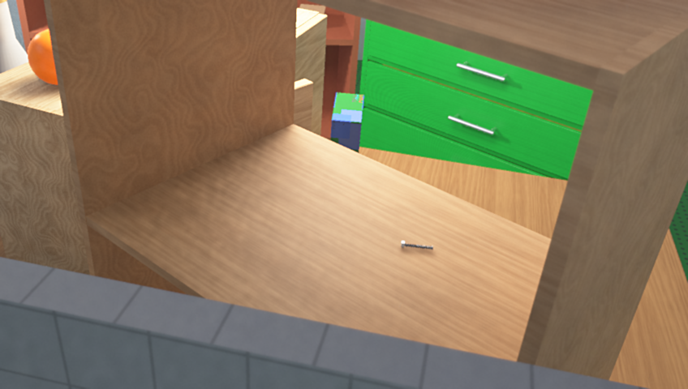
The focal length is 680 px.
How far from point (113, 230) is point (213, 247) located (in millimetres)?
78

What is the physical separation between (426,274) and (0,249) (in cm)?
60.7

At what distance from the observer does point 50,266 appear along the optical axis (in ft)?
2.57

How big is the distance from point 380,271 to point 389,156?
2.120 feet

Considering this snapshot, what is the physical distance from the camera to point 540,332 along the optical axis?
0.28m

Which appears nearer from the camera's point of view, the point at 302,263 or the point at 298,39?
the point at 302,263

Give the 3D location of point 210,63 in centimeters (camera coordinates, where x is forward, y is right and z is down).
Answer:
(55.9, -11.0, -10.8)

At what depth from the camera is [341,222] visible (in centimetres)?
53.5

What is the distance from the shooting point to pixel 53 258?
773mm

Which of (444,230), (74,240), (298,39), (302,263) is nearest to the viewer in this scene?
(302,263)

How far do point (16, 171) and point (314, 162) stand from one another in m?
0.34

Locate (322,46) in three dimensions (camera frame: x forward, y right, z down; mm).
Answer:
(1001, -32, -219)

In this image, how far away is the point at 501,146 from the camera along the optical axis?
173.5cm

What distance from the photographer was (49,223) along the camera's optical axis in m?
0.75

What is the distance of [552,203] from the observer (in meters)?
1.03

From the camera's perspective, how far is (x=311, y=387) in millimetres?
219

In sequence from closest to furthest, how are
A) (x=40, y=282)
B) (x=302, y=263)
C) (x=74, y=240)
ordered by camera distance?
1. (x=40, y=282)
2. (x=302, y=263)
3. (x=74, y=240)

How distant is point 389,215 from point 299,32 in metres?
0.45

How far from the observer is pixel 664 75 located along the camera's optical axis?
0.27 metres

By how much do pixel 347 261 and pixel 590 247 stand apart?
0.23 m

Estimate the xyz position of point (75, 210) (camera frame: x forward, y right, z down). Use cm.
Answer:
(72.0, -28.5, 1.7)

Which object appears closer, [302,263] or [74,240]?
[302,263]

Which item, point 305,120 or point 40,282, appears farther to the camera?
point 305,120
